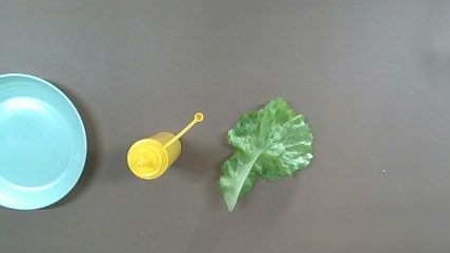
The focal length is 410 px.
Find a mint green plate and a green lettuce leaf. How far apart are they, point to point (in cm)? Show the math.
Mint green plate: at (18, 133), depth ≈ 60.8 cm
Green lettuce leaf: at (272, 138), depth ≈ 59.0 cm
Difference across the image ≈ 37.9 cm
Depth difference = 60.8 − 59.0 = 1.8 cm
Straight-line distance = √(difference across the image² + depth difference²) = √(37.9² + 1.8²) = 37.9 cm
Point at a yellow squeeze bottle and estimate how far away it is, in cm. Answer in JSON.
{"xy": [151, 154], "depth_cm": 45.9}
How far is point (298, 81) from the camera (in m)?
0.591
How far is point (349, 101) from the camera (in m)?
0.594
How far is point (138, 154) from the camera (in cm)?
46.0
